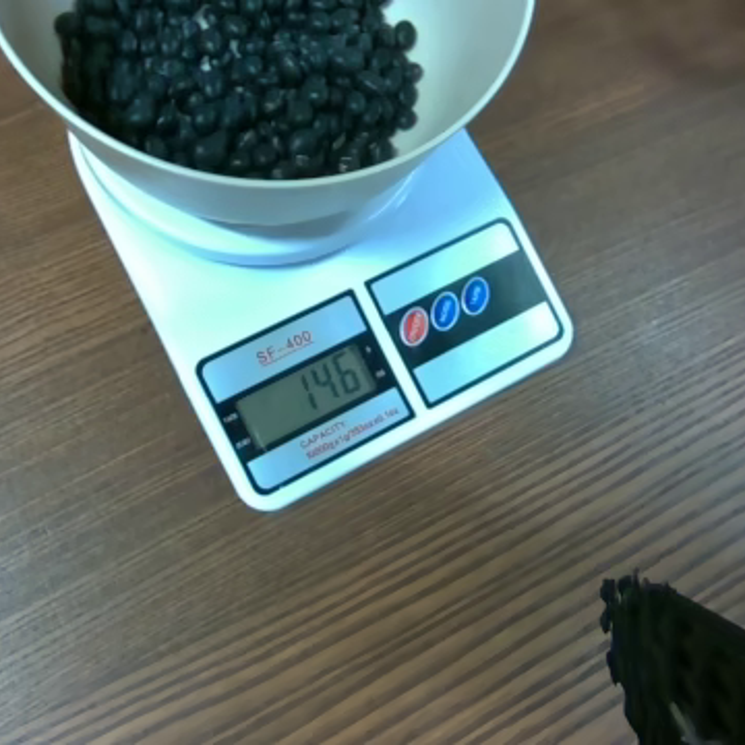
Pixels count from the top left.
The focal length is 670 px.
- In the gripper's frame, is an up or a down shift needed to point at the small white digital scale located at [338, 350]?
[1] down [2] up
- [1]
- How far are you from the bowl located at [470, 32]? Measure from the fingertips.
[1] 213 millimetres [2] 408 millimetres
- [1]
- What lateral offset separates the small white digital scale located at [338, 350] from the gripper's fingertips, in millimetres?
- right by 9 millimetres
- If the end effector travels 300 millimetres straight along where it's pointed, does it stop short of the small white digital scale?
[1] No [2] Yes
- [1]
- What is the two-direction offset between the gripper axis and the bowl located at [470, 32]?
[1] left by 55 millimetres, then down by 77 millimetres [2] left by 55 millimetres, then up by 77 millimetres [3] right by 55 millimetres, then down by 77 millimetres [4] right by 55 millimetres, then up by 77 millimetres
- [4]
